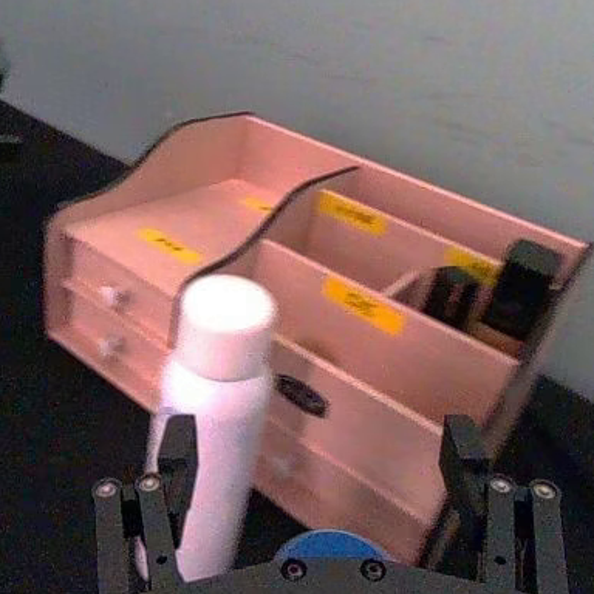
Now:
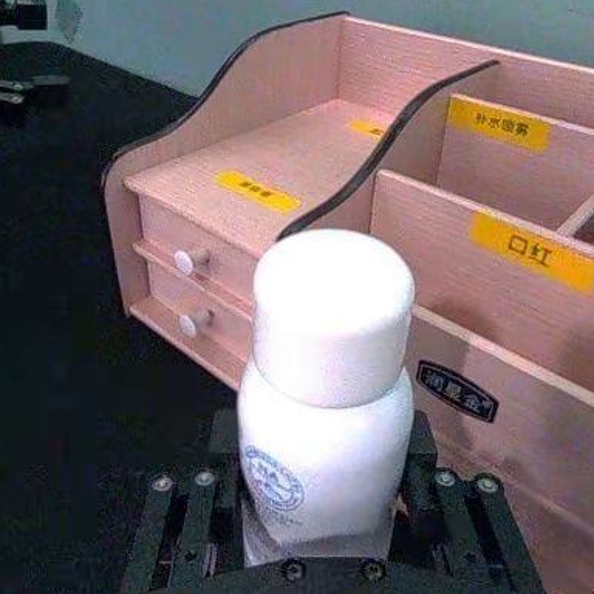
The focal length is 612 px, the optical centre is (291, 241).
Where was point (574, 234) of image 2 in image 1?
[392, 295]
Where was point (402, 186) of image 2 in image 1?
[279, 253]
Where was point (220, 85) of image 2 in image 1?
[146, 161]
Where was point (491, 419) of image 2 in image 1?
[322, 415]
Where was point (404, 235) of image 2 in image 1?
[277, 287]
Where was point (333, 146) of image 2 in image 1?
[230, 216]
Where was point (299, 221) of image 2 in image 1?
[202, 271]
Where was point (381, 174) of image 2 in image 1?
[264, 242]
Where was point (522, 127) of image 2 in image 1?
[367, 218]
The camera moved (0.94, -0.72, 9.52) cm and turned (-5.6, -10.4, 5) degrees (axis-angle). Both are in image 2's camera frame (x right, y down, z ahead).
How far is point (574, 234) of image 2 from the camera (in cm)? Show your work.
Match in image 1: (392, 295)
Lens distortion: small
With the camera's turn undone = (392, 295) rotated by (5.6, 10.4, -5) degrees = (512, 222)
Disparity in x = 512 − 574 = -62 px
Pixels from centre = 512 − 291 = 221 px
Depth = (focal length × move right − pixels from centre × move ahead) ÷ disparity = (612 × 0.94 − 221 × 9.52) ÷ (-62) = (575.28 − 2103.92) ÷ (-62) = -1528.64 ÷ (-62) = 24.7 cm
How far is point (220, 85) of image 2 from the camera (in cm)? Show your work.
Match in image 1: (146, 161)
Lens distortion: small
With the camera's turn undone = (146, 161) rotated by (5.6, 10.4, -5) degrees = (249, 110)
Disparity in x = 249 − 220 = 29 px
Pixels from centre = 249 − 291 = -42 px
Depth = (focal length × move right − pixels from centre × move ahead) ÷ disparity = (612 × 0.94 − (-42) × 9.52) ÷ 29 = (575.28 − (-399.84)) ÷ 29 = 975.12 ÷ 29 = 33.6 cm
